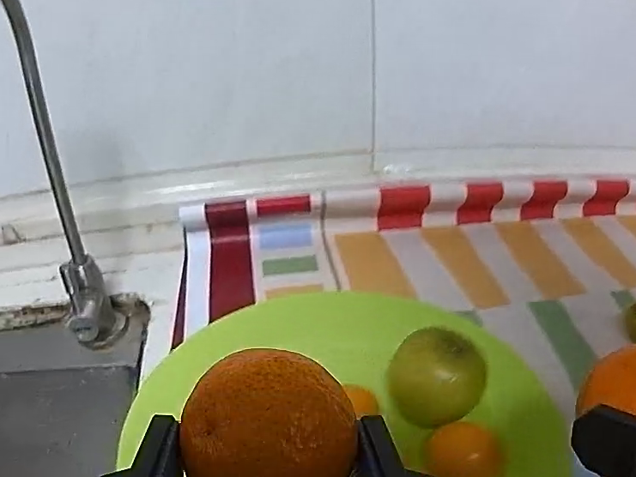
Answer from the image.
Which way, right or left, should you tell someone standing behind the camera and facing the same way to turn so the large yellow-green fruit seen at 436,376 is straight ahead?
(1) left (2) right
(2)
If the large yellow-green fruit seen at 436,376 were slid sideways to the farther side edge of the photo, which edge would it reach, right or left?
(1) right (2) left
(2)
